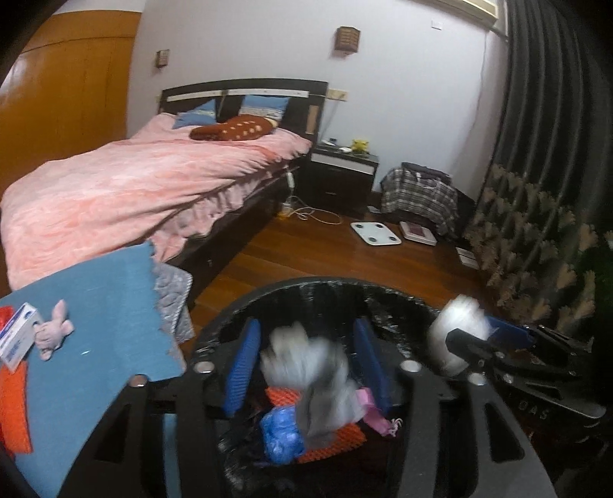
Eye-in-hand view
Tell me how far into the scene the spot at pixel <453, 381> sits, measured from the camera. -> 6.4 centimeters
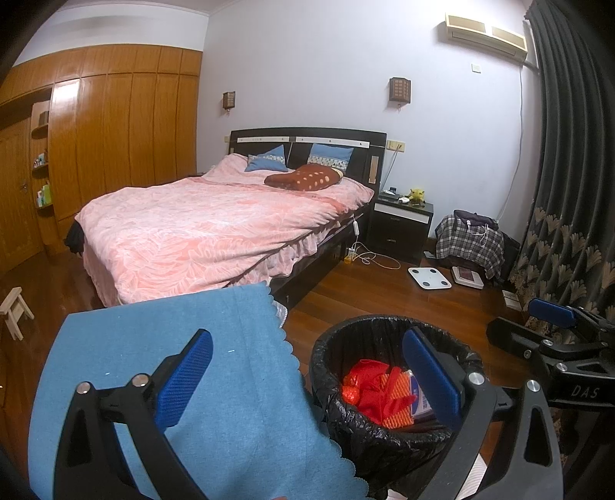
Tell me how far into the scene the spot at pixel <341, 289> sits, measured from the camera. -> 148.2 centimeters
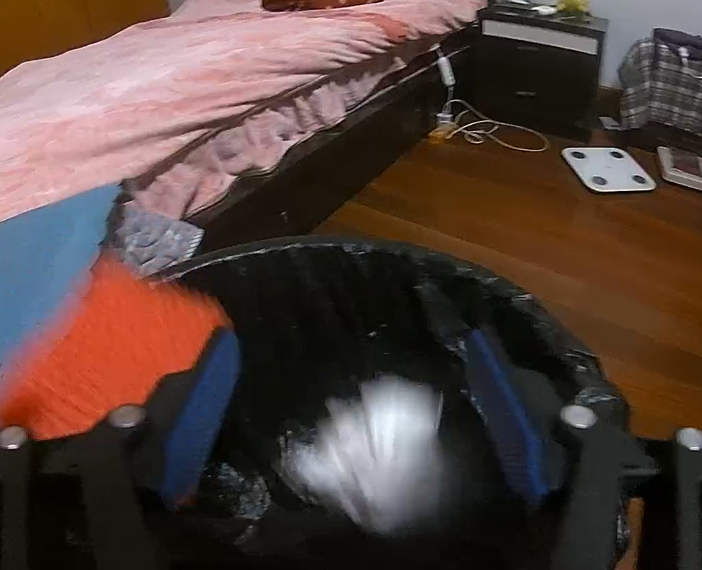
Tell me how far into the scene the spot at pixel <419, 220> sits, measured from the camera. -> 115.8 centimeters
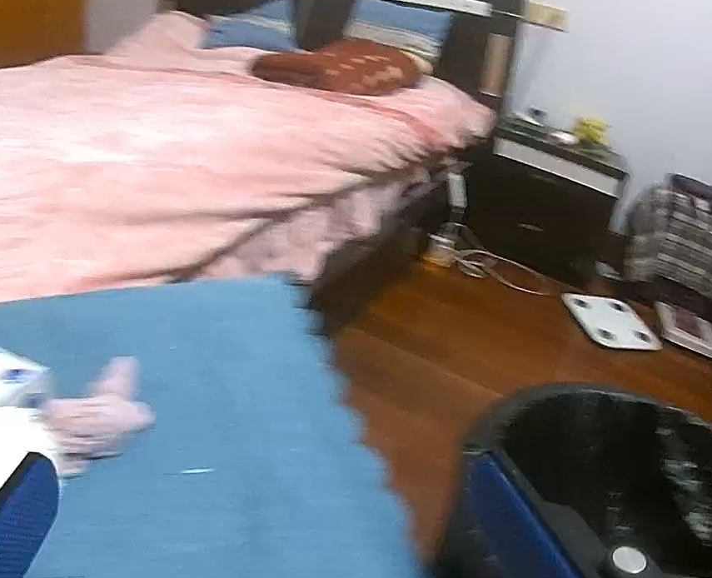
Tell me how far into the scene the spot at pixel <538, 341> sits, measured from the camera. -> 142.9 centimeters
